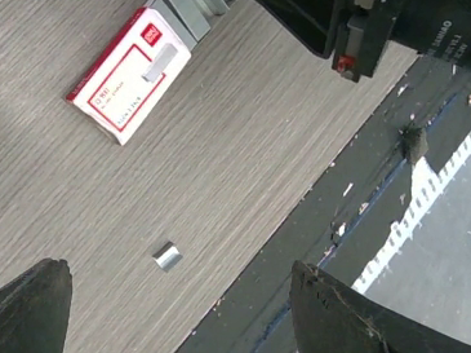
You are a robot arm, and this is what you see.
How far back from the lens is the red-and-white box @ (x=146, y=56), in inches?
The depth is 11 in.

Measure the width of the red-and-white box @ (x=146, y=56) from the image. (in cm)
I'd estimate 4 cm.

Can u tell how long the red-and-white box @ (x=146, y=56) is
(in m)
Looks like 0.07 m.

